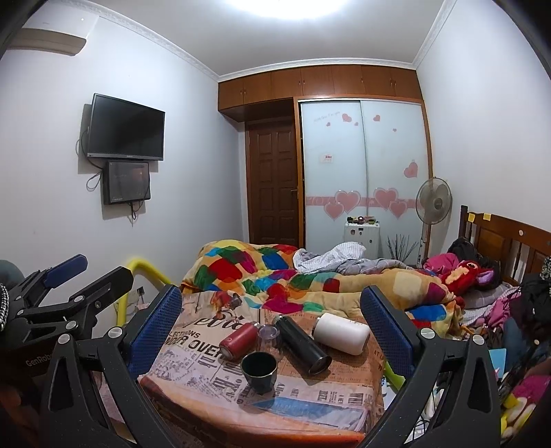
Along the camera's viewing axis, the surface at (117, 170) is 1.12 m out.
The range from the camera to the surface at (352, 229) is 1.92 m.
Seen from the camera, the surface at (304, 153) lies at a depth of 2.26 m.
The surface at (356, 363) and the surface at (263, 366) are 0.23 m apart.
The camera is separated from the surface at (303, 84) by 2.04 m.
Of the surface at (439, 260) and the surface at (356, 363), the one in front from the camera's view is the surface at (356, 363).
